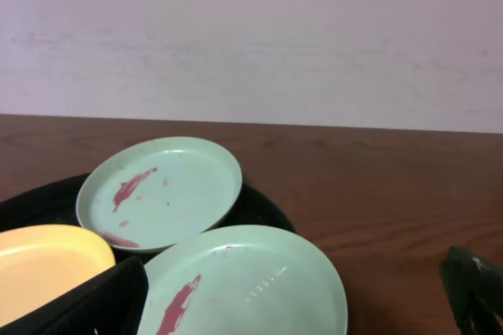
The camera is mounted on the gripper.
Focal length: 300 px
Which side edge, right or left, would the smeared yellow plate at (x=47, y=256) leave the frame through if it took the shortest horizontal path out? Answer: Left.
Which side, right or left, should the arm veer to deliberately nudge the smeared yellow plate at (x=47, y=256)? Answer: Left.
